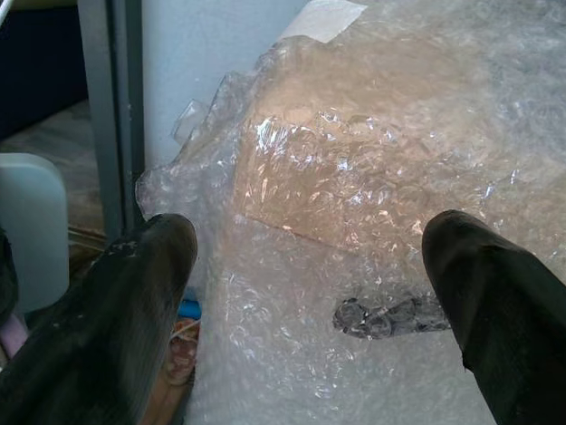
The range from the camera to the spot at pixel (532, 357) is 60 millimeters.
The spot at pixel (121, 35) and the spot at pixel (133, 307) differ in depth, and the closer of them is the spot at pixel (133, 307).
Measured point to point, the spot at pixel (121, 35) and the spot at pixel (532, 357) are 724 millimeters apart.
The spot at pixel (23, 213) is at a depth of 352 millimeters.
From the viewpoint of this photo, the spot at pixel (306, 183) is 135 millimeters away.
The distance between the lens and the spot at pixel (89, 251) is 1040 millimeters.
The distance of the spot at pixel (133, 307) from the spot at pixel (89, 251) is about 1108 millimeters.
